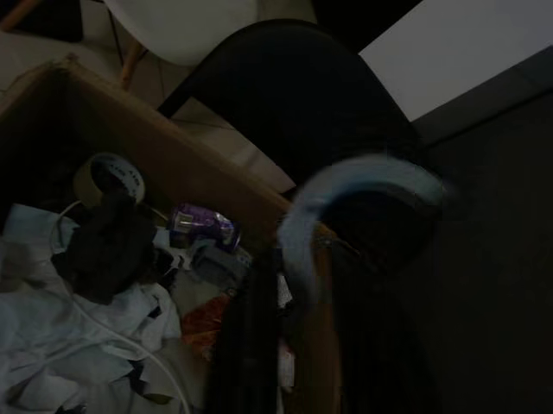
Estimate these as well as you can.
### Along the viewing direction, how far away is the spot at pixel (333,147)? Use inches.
17.6 inches

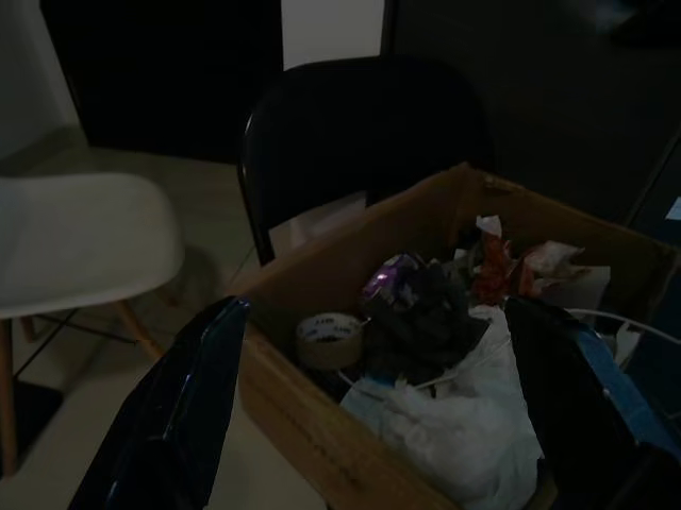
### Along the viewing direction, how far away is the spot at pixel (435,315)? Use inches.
15.5 inches

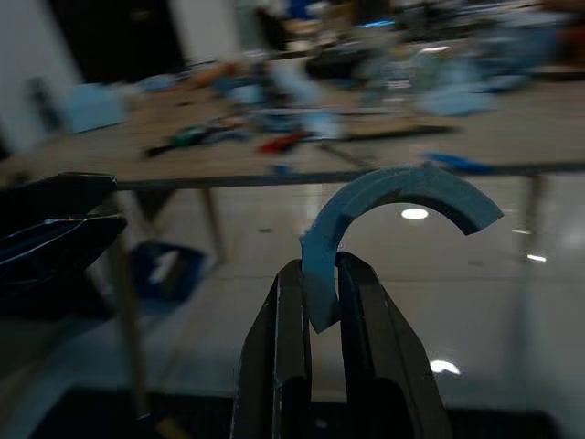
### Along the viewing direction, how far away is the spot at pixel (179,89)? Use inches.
35.0 inches

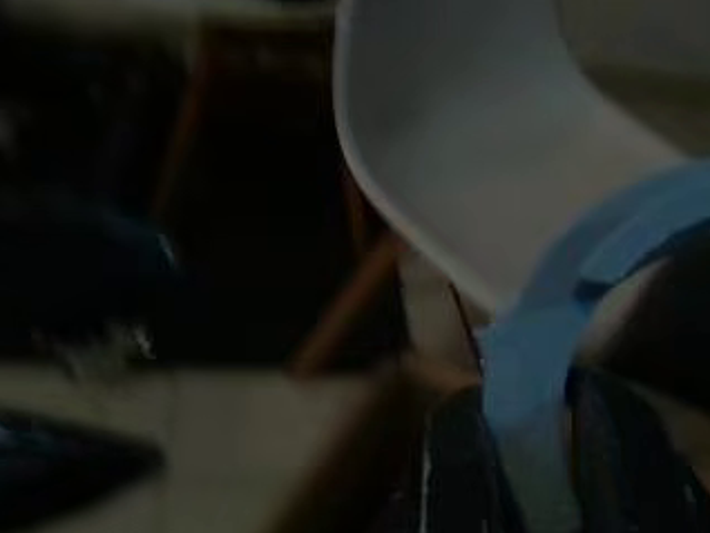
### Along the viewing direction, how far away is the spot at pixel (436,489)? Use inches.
3.2 inches

